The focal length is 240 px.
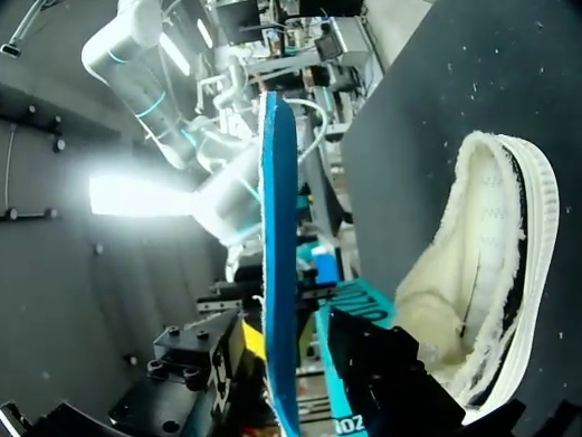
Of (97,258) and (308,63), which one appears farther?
(97,258)

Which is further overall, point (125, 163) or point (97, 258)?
point (125, 163)

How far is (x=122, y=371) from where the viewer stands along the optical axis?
1954 mm

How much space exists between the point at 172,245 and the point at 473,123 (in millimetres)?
4157

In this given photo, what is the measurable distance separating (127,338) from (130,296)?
576 millimetres

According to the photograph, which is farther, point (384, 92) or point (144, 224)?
point (144, 224)

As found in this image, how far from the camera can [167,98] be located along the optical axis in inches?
19.08

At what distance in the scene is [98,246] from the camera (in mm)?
2105

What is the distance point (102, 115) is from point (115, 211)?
1460 mm

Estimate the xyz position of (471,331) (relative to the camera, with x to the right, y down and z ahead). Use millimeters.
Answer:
(185, 111, 166)

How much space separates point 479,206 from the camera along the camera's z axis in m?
0.140

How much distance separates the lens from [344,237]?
1361 mm

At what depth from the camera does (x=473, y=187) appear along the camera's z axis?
13.7cm

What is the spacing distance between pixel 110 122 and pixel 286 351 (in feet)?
10.902

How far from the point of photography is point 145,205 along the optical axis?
2.135m

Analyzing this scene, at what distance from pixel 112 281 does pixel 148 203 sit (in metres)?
1.161

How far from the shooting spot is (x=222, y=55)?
4.528 metres

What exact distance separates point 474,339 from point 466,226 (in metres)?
0.126

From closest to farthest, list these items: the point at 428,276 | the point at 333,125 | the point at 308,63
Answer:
the point at 428,276 < the point at 333,125 < the point at 308,63

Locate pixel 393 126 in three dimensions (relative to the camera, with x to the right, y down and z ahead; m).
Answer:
(0.154, -0.139, 0.313)

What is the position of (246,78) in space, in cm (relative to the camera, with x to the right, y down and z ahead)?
(-32.7, -105.6, 153.6)

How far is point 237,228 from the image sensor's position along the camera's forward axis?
1.204 ft

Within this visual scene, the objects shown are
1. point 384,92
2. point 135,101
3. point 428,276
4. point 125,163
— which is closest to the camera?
point 428,276
